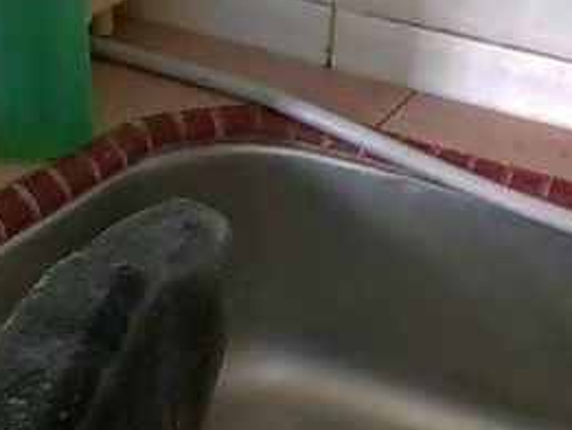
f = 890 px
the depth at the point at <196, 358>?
Approx. 0.089 meters.
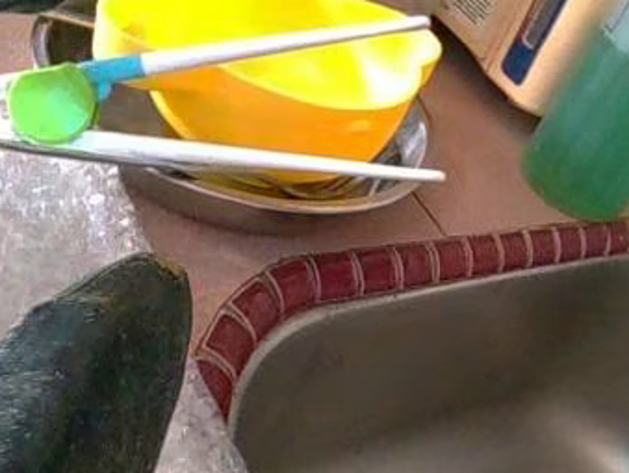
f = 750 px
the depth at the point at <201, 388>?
Approx. 0.205 meters.
